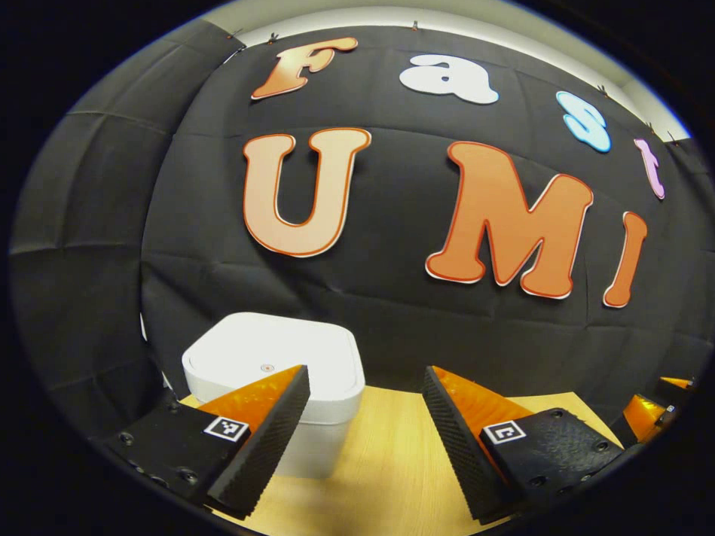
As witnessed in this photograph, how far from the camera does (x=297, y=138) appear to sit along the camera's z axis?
445mm

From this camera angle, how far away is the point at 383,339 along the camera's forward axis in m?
0.473

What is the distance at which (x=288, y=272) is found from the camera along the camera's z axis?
0.500m

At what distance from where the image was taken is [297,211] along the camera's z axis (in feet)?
1.545

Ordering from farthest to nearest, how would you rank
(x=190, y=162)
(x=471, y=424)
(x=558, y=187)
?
(x=190, y=162) → (x=558, y=187) → (x=471, y=424)

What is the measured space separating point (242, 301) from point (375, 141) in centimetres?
50.0

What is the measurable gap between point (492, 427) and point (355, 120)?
544 millimetres

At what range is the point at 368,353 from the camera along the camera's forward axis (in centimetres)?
48.3

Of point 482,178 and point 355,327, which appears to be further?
point 355,327

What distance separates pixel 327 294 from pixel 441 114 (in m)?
0.487

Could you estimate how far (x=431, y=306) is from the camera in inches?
17.54

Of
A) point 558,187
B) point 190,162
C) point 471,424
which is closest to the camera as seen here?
point 471,424

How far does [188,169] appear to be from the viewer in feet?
1.668

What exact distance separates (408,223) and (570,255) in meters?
0.358

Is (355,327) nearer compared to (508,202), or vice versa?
(508,202)

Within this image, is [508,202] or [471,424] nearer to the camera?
[471,424]

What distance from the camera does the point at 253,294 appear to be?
525mm

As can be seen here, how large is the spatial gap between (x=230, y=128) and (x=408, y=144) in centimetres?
48.0

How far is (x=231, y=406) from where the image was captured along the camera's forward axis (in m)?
0.084

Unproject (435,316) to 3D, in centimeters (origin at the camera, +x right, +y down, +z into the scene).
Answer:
(15.3, 10.8, 44.7)

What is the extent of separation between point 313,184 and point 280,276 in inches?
9.13

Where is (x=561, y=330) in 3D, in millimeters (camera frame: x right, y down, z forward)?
(443, 155, 368)

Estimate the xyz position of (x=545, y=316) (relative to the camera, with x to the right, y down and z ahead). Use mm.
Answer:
(391, 114, 380)
